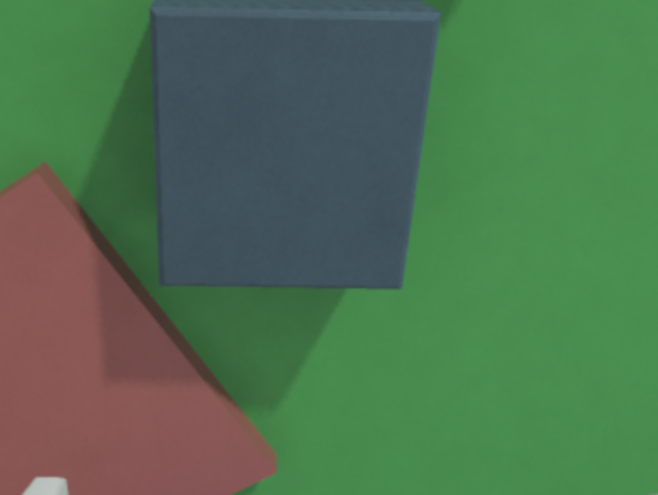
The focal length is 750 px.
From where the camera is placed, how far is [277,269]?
14.4 cm

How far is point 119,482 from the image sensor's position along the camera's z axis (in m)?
0.19

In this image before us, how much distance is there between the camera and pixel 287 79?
0.423ft

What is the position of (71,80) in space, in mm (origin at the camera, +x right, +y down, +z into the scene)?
(-53, -34, 151)

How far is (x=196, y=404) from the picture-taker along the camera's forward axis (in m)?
0.18

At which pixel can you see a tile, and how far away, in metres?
(8, 385), 0.172 metres

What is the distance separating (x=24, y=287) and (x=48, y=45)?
53 millimetres

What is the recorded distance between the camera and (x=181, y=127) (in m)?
0.13

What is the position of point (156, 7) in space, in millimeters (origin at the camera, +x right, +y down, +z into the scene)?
(-28, -39, 122)

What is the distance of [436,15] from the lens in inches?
5.06

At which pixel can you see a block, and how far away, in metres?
(288, 135), 0.133 metres

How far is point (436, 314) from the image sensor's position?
7.31 inches

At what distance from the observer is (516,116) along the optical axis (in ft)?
0.55
